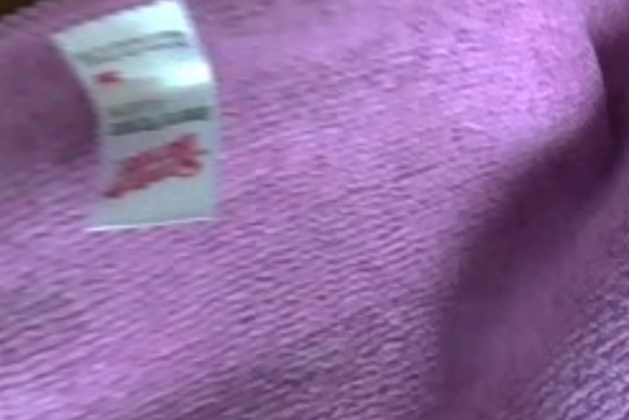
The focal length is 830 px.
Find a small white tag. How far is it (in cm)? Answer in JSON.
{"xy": [136, 55], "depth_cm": 12.2}
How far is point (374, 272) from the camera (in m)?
0.15
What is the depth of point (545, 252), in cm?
15.2
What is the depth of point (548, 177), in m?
0.15
